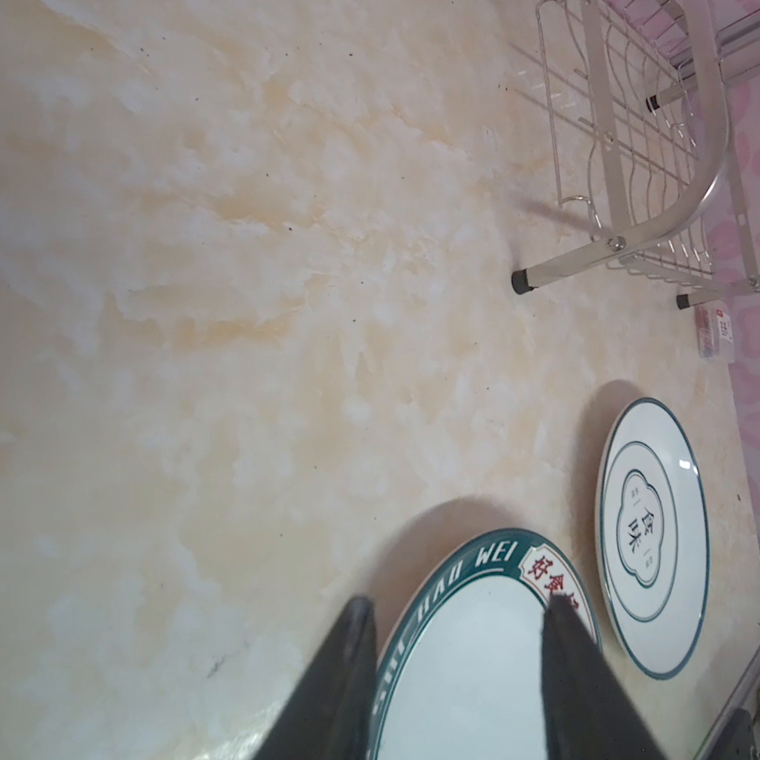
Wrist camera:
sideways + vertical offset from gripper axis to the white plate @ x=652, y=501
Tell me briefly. Shift 179 millimetres to the right and 245 millimetres down.
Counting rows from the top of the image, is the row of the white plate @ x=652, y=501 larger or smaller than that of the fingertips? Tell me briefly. The row number is smaller for the white plate @ x=652, y=501.
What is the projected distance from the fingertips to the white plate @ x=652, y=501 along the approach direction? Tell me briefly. Close to 283 millimetres.
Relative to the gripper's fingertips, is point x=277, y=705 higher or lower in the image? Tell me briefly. Point x=277, y=705 is lower in the image.
